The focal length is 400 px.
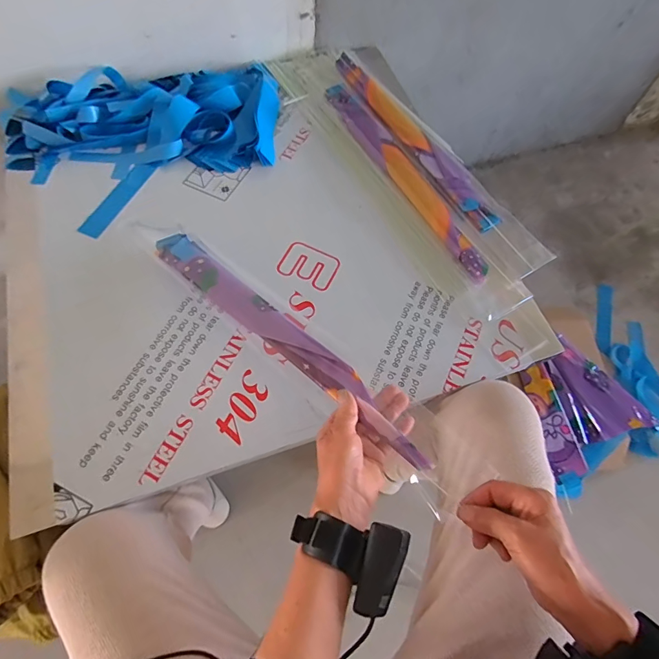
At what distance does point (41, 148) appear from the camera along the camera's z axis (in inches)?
28.26

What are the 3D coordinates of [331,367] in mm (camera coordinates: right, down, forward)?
(2, 47, 485)

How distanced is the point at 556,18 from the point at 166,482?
53.97 inches

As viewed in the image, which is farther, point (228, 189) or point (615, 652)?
point (228, 189)

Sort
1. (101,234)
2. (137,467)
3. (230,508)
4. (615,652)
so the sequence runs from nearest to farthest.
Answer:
1. (615,652)
2. (137,467)
3. (101,234)
4. (230,508)

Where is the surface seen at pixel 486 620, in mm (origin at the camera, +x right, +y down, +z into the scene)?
(159, 295, 401)

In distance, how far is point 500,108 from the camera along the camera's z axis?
1.198 metres

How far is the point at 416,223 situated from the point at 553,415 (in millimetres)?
569

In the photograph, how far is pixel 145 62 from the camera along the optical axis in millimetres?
852

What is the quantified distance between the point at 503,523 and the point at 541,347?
32.2 cm

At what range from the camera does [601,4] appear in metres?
0.994

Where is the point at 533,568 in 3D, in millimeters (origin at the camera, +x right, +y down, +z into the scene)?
(170, 199, 330)

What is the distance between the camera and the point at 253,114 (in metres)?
0.746

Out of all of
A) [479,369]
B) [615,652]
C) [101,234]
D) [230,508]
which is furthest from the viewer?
[230,508]

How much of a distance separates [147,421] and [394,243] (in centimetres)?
47.1

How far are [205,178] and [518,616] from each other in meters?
0.765

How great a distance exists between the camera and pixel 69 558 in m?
0.427

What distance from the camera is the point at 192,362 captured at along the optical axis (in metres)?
0.574

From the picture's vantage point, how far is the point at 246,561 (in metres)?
0.865

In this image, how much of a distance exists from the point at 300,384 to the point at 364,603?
0.283 metres

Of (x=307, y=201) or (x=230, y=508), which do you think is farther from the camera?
(x=230, y=508)

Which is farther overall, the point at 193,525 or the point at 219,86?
the point at 219,86

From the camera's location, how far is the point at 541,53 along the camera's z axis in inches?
43.08
